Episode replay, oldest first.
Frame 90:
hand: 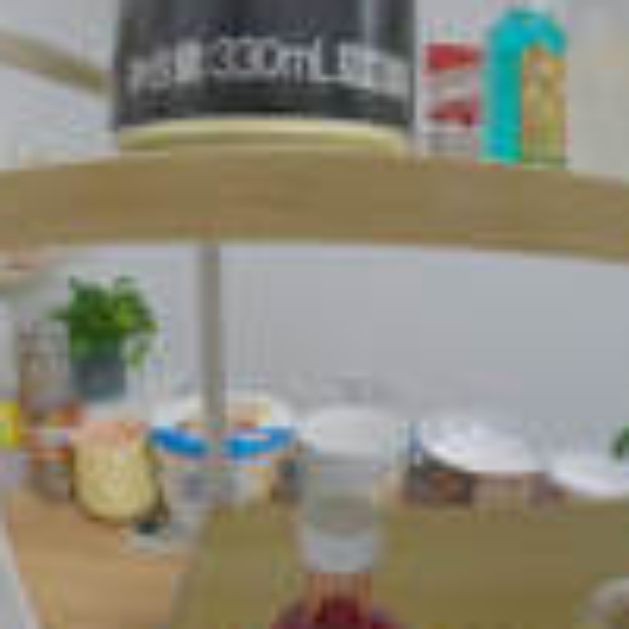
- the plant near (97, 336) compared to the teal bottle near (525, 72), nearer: the teal bottle
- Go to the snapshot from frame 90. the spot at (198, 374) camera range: 78.4 inches
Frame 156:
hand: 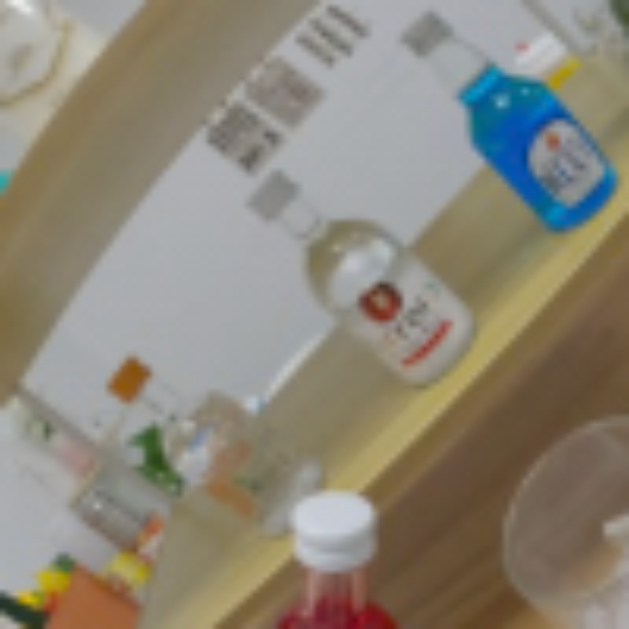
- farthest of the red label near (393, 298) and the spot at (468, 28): the spot at (468, 28)
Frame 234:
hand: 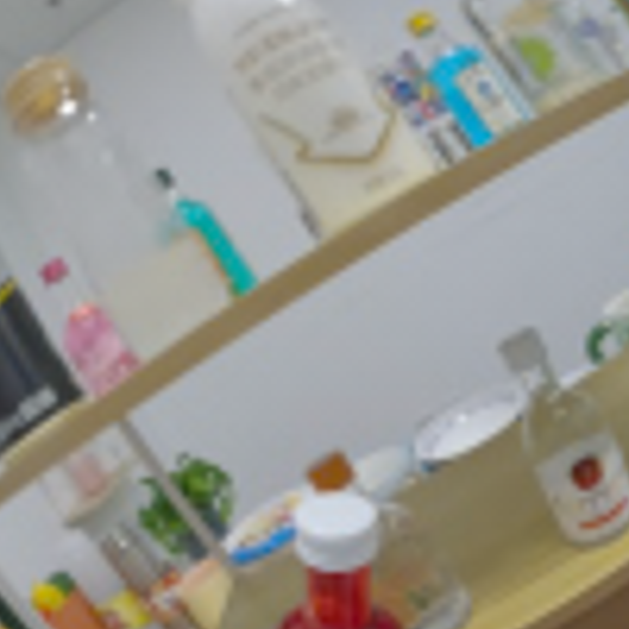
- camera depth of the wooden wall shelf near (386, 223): 6.8 inches
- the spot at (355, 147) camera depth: 7.3 inches
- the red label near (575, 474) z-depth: 7.7 inches
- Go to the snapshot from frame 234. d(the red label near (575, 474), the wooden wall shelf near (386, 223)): 4.9 inches
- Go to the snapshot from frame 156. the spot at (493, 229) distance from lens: 10.5 inches
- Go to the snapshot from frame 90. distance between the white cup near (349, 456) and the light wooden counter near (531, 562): 10.2 inches
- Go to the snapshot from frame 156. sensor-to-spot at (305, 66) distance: 72.6 inches
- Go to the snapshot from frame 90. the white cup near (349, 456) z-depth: 18.9 inches
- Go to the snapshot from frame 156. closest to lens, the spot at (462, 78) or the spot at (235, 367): the spot at (462, 78)
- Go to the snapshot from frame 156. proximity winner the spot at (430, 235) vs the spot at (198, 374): the spot at (430, 235)
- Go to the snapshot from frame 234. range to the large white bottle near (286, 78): 7.3 inches
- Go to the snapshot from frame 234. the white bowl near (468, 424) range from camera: 25.9 inches
